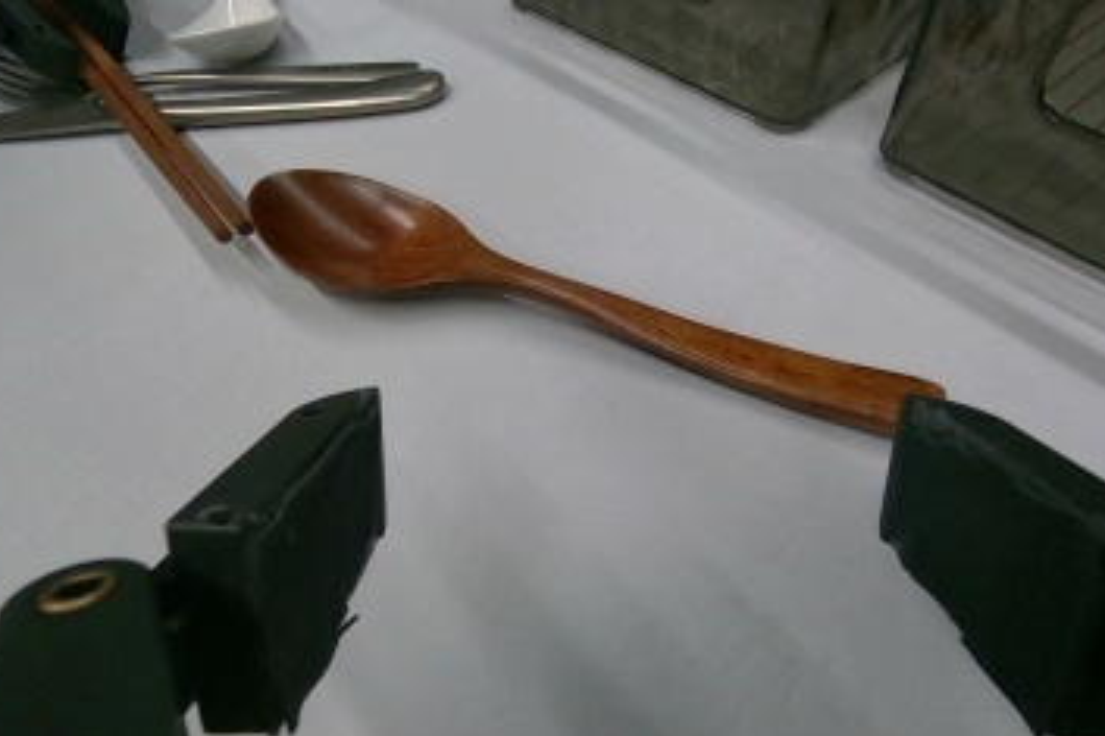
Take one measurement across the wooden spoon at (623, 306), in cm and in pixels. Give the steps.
Physical size ≈ 17.9 cm
Opposite edges: (248, 207), (945, 391)
Size in the image = √((945 - 248)² + (391 - 207)²) = 721 px
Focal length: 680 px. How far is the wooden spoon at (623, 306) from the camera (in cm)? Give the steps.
Distance from the camera = focal length · physical size / size in the image = 680 · 17.9 / 721 = 16.9 cm
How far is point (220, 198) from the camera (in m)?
0.204
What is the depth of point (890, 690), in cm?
11.6
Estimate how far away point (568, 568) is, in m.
0.135
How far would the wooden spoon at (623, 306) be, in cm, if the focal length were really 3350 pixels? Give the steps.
Distance from the camera = focal length · physical size / size in the image = 3350 · 17.9 / 721 = 83.2 cm
